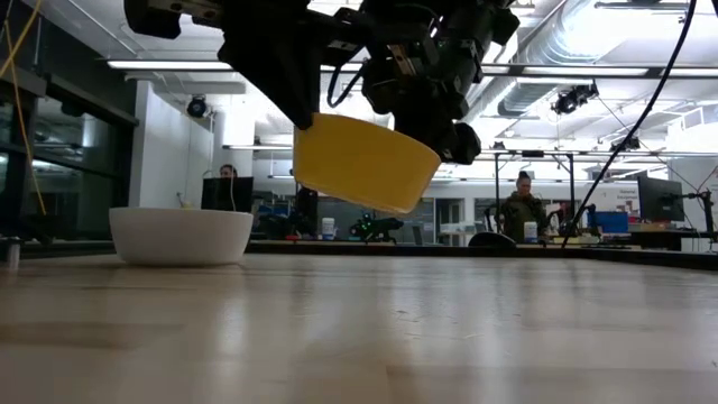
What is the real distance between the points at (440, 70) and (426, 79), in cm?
1.7
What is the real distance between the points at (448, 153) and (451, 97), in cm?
7.8
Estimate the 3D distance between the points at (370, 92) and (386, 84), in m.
0.02
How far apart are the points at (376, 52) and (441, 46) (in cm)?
7.3
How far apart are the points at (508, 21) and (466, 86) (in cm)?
9.2
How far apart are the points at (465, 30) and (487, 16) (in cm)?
3.3
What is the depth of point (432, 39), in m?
0.28
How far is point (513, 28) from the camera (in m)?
0.38
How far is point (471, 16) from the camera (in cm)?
35.8
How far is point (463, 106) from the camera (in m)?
0.36
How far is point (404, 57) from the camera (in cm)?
30.6
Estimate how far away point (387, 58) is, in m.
0.34
